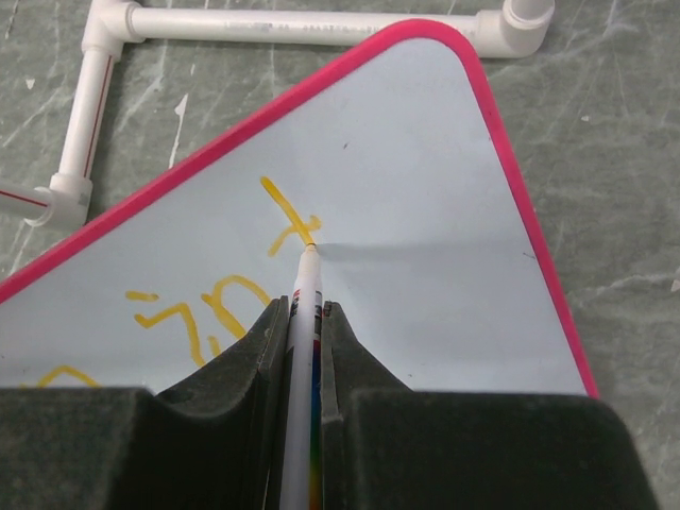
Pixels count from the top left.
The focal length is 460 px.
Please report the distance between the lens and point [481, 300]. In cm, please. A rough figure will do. 21 cm
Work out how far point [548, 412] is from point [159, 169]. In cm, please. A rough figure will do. 42 cm
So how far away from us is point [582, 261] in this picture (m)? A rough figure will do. 0.33 m
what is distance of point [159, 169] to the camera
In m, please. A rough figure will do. 0.41 m
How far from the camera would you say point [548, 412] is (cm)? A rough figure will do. 3 cm
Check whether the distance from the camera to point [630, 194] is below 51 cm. yes
